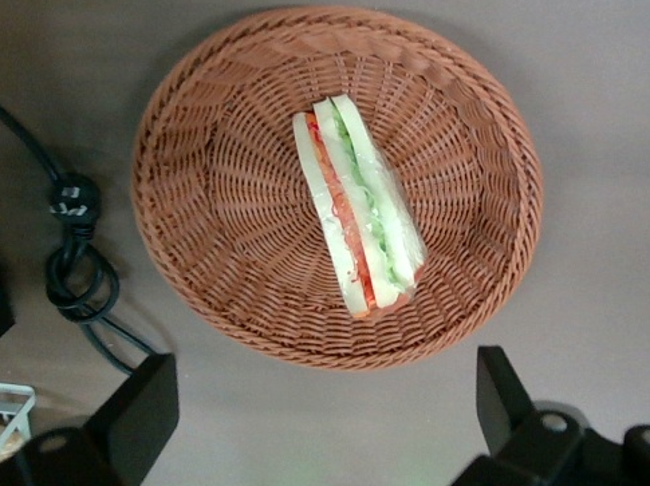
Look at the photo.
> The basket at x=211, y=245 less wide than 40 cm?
Yes.
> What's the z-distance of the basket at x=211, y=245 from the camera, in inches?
16.5 in.
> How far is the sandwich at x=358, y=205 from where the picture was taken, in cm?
33.0 cm.
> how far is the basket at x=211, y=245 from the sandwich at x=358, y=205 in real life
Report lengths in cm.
16.0 cm.
